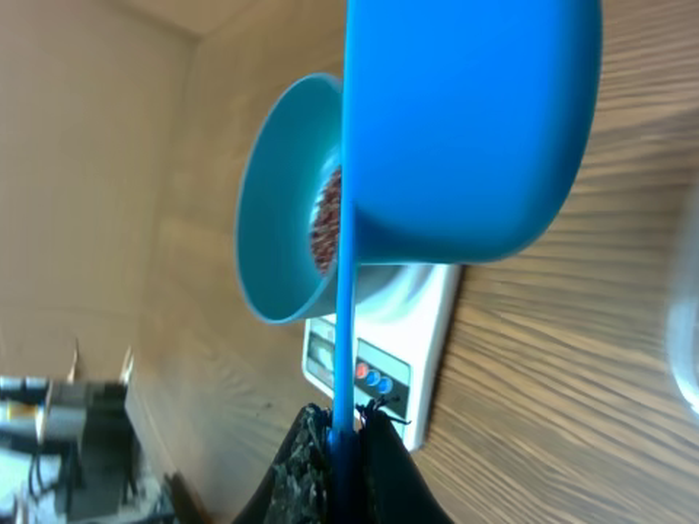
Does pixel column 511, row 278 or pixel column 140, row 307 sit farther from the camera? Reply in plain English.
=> That would be pixel column 140, row 307.
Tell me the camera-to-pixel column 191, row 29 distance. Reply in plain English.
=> Estimated at 97.0 cm.
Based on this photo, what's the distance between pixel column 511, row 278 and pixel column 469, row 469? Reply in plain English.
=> About 12.0 cm.
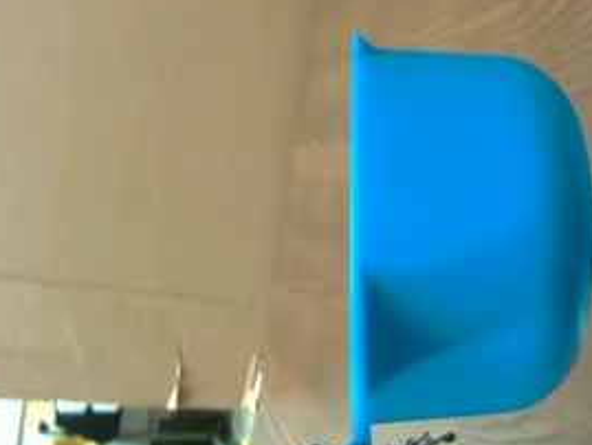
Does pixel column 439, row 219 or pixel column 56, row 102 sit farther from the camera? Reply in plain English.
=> That would be pixel column 56, row 102.
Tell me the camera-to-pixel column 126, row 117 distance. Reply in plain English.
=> Estimated at 86.6 cm.
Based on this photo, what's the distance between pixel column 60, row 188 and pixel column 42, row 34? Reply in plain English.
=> About 17.1 cm.
